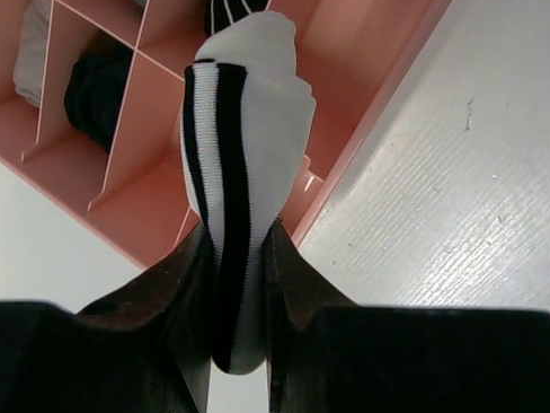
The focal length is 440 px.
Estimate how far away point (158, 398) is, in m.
0.063
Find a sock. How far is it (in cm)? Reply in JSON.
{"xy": [247, 113], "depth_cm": 11.2}
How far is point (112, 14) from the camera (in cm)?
24.4
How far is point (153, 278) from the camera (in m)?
0.092
